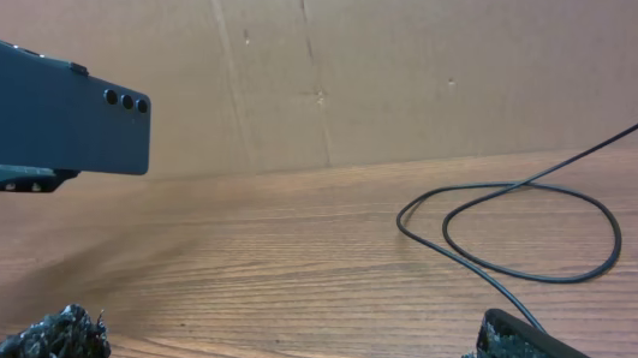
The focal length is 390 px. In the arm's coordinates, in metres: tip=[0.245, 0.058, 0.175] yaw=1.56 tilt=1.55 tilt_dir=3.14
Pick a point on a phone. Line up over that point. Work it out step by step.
Phone: at (34, 114)
Where the gripper would land: below the image
Error right in the image ≈ -0.170 m
Error up in the image ≈ 0.183 m
Image right, in the arm's axes = (cos(yaw), sin(yaw)) = (cos(1.56), sin(1.56)) = (0.011, 1.000)
Image up, in the arm's axes = (-sin(yaw), cos(yaw)) = (-1.000, 0.011)
Move = error right × image right + error up × image up = -0.170 × (0.011, 1.000) + 0.183 × (-1.000, 0.011) = (-0.185, -0.168) m
Target = tip + move = (0.245, 0.058) + (-0.185, -0.168) = (0.060, -0.110) m
Length of the move = √((-0.185)² + (-0.168)²) = 0.250 m
Lined up before moving (within 0.02 m)? 0.250 ≥ 0.02, so no
